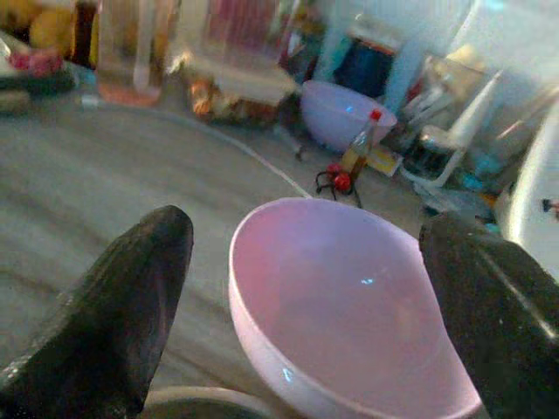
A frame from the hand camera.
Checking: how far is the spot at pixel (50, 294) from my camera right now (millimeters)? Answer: It's roughly 192 millimeters from the lens.
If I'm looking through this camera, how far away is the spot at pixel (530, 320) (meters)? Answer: The depth is 0.061 meters.
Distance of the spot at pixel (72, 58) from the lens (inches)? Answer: 16.9 inches, roughly.
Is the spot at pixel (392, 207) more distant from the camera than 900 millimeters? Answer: No.
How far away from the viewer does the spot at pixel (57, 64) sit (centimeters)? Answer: I'd say 41.7 centimeters.
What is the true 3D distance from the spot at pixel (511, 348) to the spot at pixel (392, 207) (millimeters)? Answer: I'd say 351 millimeters.
